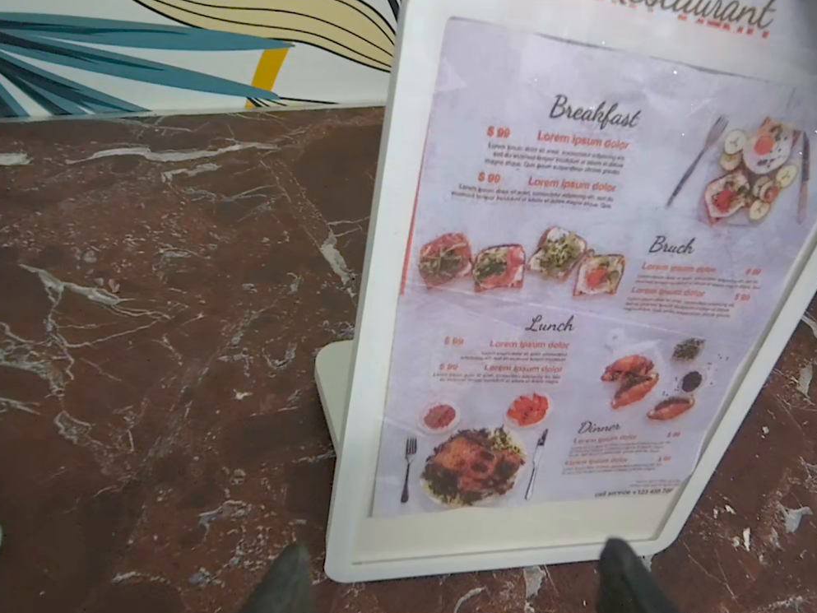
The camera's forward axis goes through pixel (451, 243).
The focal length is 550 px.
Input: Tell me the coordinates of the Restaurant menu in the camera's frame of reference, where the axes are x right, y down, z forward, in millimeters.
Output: (44, 6, 179)
